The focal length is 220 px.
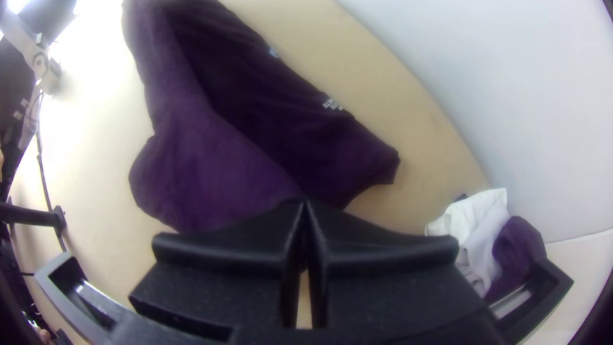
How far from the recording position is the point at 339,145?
292 mm

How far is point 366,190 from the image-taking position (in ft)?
1.01

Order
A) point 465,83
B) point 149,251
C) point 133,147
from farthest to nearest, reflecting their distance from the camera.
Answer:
point 465,83, point 133,147, point 149,251

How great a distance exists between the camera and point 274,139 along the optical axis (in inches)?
10.49

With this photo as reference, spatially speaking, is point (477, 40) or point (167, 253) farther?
point (477, 40)

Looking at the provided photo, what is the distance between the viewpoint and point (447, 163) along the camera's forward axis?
0.35 m

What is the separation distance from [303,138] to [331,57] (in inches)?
7.01

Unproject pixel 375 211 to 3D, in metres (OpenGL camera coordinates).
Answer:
(0.099, -0.095, -0.300)

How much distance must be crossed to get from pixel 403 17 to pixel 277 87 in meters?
0.35

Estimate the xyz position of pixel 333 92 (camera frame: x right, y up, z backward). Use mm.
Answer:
(43, 87, -345)

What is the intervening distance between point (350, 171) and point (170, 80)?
0.757 ft

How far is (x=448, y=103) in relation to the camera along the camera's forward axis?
1.446ft

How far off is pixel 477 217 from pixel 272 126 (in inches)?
12.67

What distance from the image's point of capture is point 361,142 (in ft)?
0.98

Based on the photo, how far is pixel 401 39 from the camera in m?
0.45

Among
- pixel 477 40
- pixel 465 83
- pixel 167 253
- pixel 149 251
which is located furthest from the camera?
pixel 465 83

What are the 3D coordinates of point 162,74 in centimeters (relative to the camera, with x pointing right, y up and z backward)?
(-14.4, 7.2, -17.5)

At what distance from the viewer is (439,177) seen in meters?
0.34

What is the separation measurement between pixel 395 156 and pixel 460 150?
19.6cm

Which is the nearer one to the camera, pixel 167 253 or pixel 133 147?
pixel 167 253

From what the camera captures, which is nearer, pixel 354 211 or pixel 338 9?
pixel 354 211

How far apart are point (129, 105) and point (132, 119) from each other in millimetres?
29

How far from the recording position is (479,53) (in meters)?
0.31
